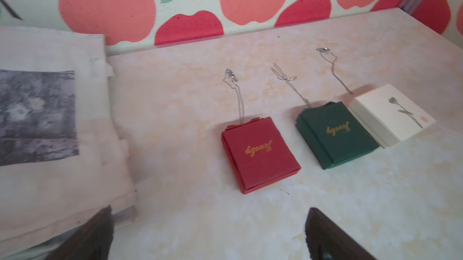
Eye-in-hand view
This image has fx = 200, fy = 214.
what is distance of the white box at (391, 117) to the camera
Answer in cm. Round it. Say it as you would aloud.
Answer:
Thirty-two centimetres
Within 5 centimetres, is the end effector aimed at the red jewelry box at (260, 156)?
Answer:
Nope
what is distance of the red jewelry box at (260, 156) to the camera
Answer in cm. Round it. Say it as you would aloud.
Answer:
Twenty-eight centimetres
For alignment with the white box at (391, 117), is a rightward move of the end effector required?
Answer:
Yep
